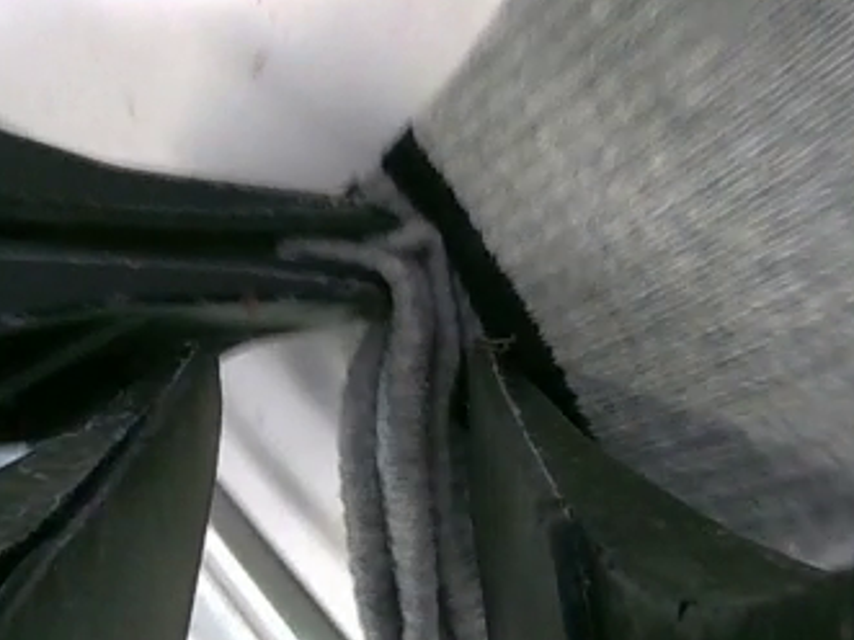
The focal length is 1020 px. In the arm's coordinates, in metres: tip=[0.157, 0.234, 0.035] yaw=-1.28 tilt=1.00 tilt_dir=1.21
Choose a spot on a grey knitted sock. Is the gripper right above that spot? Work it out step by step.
Grey knitted sock: at (806, 135)
Where the gripper would land: (445, 334)
Gap right in the image ≈ 0.050 m
Gap up in the image ≈ 0.040 m
Image right, in the arm's axes = (cos(yaw), sin(yaw)) = (cos(-1.28), sin(-1.28)) = (0.287, -0.958)
Image up, in the arm's axes = (-sin(yaw), cos(yaw)) = (0.958, 0.287)
Move = gap right · image right + gap up · image up = 0.050 · (0.287, -0.958) + 0.040 · (0.958, 0.287) = (0.053, -0.036) m
New position = tip + move = (0.157, 0.234) + (0.053, -0.036) = (0.210, 0.198) m
Length of the move = √(0.053² + (-0.036)²) = 0.064 m
Lined up (within 0.02 m)? 0.064 ≥ 0.02, so no
